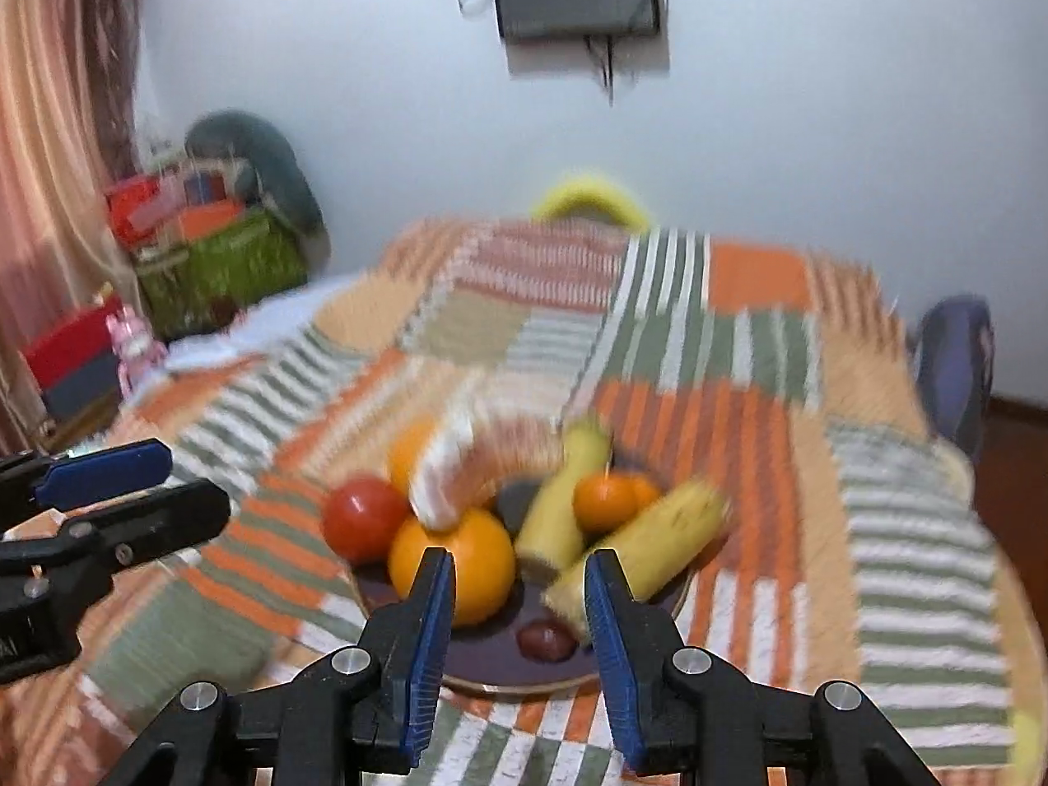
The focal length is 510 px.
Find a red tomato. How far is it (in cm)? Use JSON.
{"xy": [362, 515], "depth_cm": 25.7}
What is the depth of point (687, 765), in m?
0.064
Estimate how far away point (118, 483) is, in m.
0.149
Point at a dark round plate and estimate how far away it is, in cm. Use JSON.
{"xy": [496, 678], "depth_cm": 22.2}
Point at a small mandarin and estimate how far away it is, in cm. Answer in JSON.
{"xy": [603, 504], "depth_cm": 25.7}
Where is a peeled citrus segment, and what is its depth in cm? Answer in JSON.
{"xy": [477, 458], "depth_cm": 26.3}
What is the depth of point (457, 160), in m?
1.281
